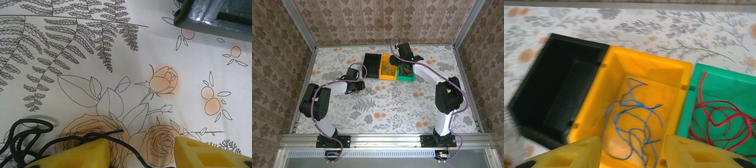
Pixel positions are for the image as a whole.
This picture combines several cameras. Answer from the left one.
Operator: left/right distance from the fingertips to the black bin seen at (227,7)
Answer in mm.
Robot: 36 mm to the right
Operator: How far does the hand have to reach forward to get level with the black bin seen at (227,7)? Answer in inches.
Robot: 0.3 in
